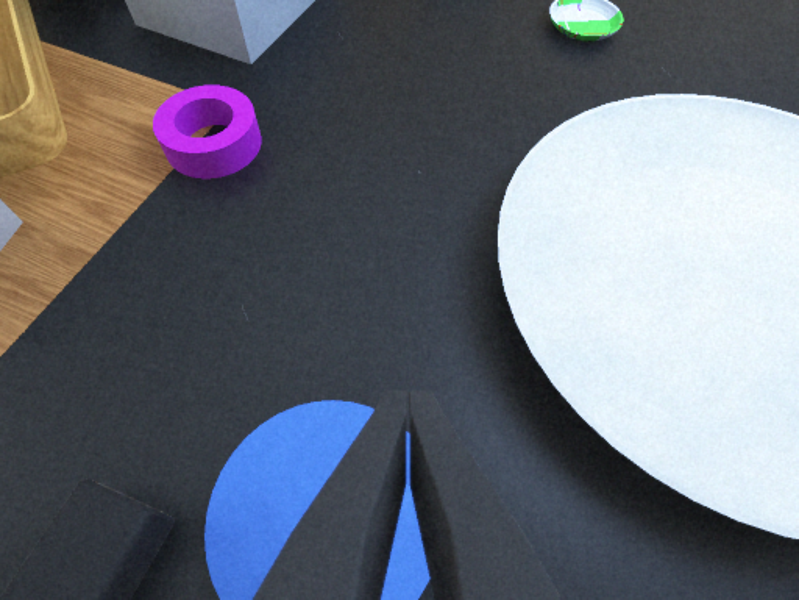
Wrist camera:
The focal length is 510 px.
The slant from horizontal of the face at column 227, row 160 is 90 deg.
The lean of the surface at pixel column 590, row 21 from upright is 90 deg.
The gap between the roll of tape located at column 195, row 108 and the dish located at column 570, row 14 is 8.5 inches.
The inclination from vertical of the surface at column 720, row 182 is 90 deg.
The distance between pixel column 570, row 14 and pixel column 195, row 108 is 10.6 inches.
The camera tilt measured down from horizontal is 60 deg.
